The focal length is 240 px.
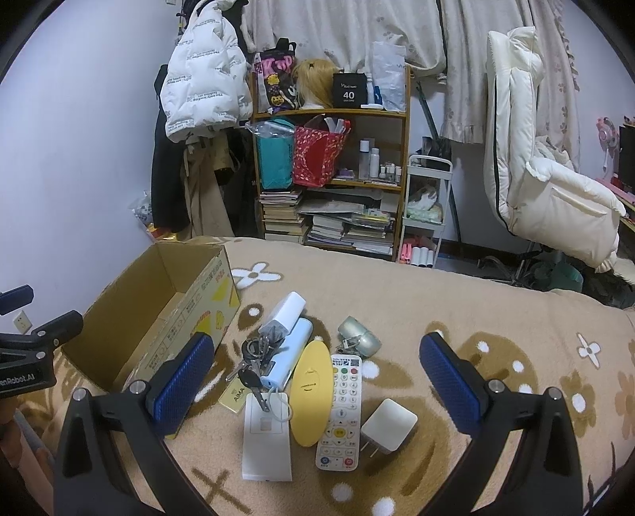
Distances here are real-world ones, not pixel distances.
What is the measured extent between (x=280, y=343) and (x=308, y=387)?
0.231 ft

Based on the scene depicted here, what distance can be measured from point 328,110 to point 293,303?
34.36 inches

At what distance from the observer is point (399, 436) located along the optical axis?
0.623ft

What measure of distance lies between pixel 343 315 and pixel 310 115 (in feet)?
2.972

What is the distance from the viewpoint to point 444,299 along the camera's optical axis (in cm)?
38.5

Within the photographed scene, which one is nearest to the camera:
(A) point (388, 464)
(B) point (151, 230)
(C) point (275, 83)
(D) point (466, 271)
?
(A) point (388, 464)

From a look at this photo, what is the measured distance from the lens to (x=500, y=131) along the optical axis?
0.491 meters

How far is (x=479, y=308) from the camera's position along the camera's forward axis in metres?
0.359

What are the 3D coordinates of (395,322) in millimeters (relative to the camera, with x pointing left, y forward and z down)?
(-118, 349, 90)

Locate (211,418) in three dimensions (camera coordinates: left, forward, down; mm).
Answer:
(124, 223, 181)

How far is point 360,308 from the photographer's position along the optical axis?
0.377 m

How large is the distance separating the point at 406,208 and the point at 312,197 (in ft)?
1.466

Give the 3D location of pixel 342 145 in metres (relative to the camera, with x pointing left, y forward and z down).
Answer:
(-0.104, 0.928, -0.484)

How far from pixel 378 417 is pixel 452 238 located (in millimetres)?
1301

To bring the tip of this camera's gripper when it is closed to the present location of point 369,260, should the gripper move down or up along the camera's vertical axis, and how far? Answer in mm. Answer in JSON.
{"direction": "up", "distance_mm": 40}

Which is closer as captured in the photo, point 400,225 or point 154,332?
point 154,332

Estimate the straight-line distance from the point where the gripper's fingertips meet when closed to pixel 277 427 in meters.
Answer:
0.167

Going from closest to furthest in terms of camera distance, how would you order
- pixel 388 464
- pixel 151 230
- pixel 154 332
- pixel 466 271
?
pixel 388 464
pixel 154 332
pixel 151 230
pixel 466 271

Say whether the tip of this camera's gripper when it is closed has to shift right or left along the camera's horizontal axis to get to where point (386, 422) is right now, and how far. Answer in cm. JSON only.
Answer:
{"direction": "right", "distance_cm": 6.9}

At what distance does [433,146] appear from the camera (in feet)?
2.732

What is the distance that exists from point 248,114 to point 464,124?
3.177 feet

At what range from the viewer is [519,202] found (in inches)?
20.25

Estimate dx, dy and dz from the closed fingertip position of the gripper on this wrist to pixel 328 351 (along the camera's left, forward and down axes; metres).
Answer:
(-0.014, 0.182, 0.081)

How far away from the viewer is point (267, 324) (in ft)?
1.011

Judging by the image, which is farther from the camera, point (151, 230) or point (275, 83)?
point (151, 230)

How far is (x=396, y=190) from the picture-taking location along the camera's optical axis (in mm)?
1026

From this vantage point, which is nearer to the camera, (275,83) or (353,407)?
(353,407)
